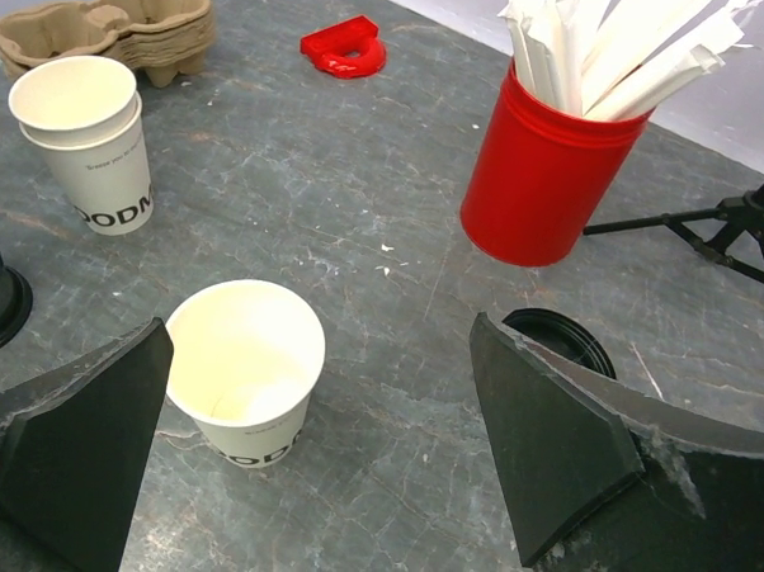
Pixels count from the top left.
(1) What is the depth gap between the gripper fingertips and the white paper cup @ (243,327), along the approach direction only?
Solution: 0.099 m
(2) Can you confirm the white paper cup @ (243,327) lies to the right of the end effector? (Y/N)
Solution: N
